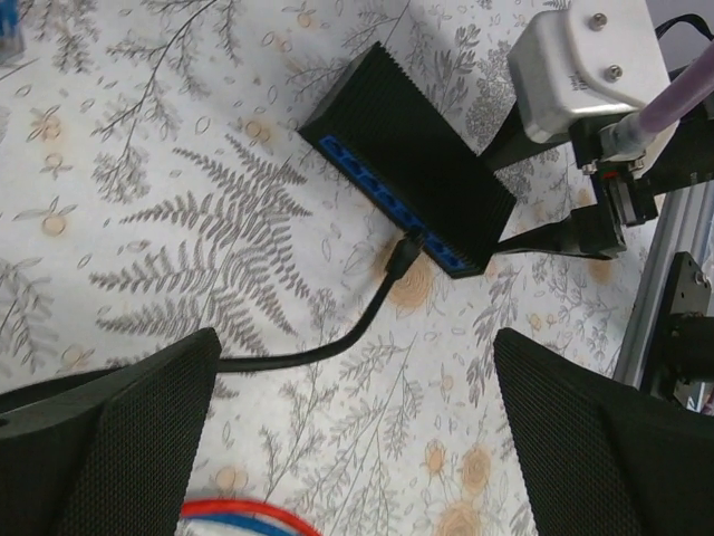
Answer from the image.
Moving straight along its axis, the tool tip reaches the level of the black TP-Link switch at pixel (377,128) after 153 mm.
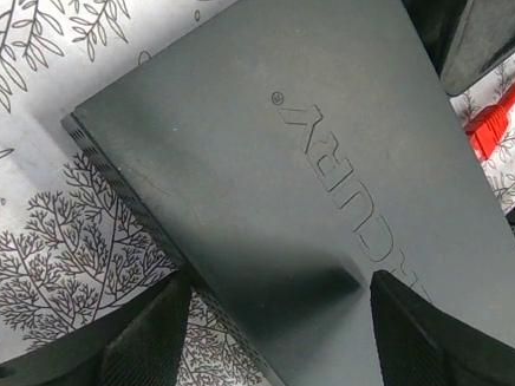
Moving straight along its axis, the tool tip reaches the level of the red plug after 72 mm.
